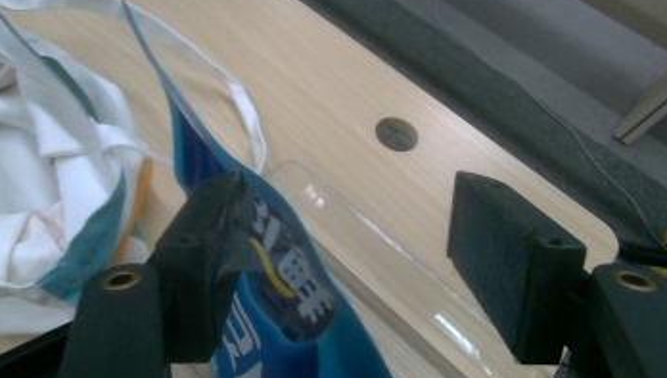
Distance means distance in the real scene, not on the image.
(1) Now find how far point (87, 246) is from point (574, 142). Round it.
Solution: About 148 centimetres apart.
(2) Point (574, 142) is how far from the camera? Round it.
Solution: Close to 139 centimetres.
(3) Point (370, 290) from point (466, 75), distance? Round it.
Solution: It comes to 127 centimetres.
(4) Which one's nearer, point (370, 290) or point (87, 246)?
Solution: Point (87, 246) is nearer the lens.
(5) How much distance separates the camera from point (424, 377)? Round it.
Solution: The depth is 34 centimetres.
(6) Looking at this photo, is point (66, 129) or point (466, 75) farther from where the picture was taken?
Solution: Point (466, 75) is deeper.
